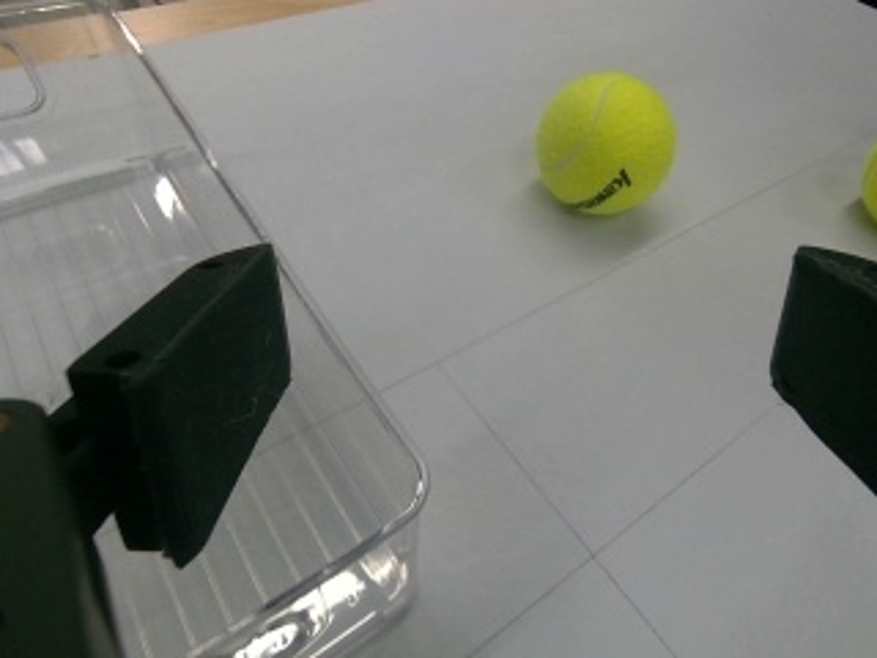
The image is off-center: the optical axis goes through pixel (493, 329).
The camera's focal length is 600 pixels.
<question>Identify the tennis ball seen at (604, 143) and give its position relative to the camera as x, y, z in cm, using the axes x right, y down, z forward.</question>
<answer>(4.8, -8.1, 25.9)</answer>
